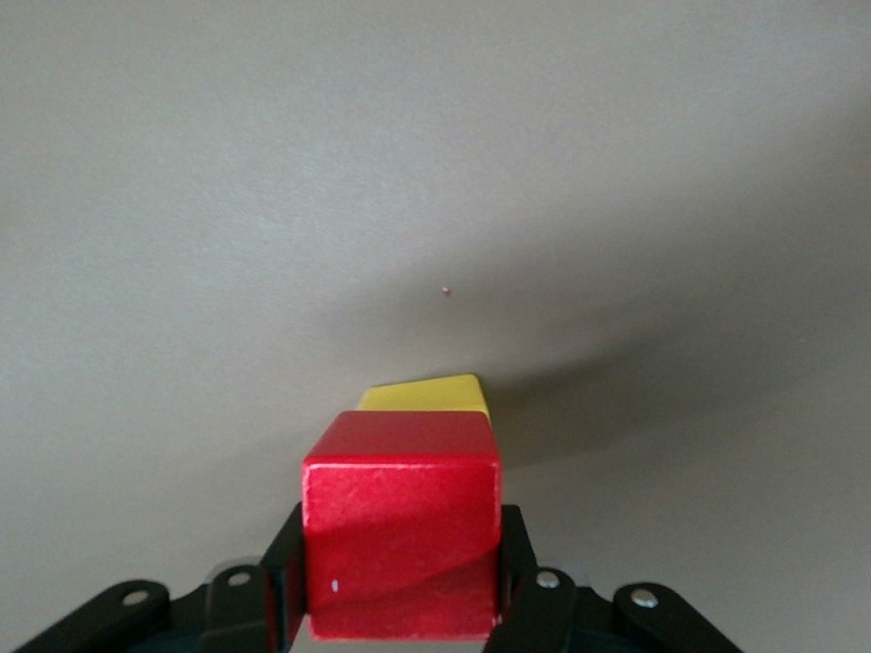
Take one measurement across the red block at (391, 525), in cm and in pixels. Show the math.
Real size ≈ 5.0 cm
Edges: (304, 525), (500, 525)
Size in the image = 500 - 304 = 196 px
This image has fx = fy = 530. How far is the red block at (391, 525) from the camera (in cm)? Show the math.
Depth = focal length × real size / size in the image = 530 × 5.0 / 196 = 13.5 cm
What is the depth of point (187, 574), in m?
0.254
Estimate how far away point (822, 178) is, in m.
0.228
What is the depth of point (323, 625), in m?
0.135
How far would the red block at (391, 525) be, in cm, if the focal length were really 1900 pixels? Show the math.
Depth = focal length × real size / size in the image = 1900 × 5.0 / 196 = 48.5 cm
